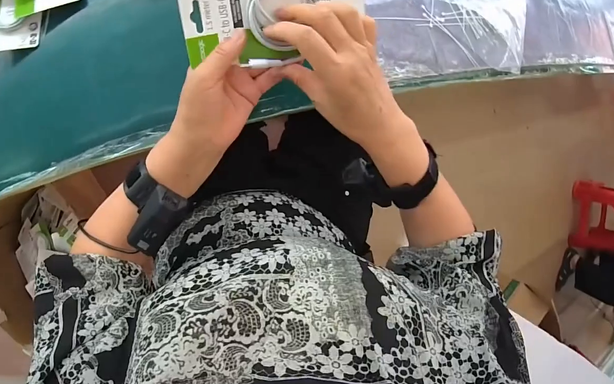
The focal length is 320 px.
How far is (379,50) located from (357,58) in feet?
0.533

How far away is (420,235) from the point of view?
343 mm

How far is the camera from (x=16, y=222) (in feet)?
2.492

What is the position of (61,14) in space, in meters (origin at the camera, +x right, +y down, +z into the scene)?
(-0.310, -0.247, 0.289)

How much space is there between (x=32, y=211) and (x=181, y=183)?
3.093 feet

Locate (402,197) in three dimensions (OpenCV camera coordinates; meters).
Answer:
(0.100, 0.005, 0.328)

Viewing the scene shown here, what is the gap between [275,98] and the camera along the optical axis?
37.3 cm

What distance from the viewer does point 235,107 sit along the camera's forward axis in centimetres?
29.4

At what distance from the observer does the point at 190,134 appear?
0.895 feet

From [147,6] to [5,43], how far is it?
0.214m

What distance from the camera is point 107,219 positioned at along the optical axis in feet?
0.925

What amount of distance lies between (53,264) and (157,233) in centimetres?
13.0

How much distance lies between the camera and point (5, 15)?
0.245 metres

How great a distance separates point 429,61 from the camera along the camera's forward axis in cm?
39.7

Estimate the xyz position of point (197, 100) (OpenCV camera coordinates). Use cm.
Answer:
(-9.1, -7.9, 25.4)

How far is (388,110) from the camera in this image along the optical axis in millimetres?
278
